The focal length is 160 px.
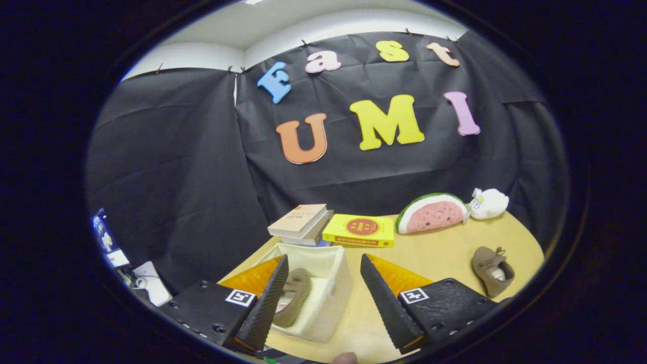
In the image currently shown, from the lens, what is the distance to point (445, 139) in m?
0.685

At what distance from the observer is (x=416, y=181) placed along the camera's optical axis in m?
0.795

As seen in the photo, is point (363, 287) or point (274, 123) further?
point (274, 123)

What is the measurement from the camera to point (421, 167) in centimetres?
77.1

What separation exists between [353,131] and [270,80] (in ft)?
2.488

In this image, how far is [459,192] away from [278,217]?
122.2cm

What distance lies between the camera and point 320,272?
0.379 meters

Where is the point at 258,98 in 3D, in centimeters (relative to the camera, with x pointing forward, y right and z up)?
(94.8, -51.4, 72.1)

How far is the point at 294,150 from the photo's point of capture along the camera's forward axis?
96.4cm

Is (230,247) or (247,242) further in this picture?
(247,242)

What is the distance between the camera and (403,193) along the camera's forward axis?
0.832 m

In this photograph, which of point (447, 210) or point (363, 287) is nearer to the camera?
point (363, 287)

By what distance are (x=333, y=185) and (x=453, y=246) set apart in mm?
720

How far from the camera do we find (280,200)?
1.086 m

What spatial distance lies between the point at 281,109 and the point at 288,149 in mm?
317

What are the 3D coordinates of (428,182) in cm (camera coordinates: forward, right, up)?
(77.7, 55.4, 1.3)

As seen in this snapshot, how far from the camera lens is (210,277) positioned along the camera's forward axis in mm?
668
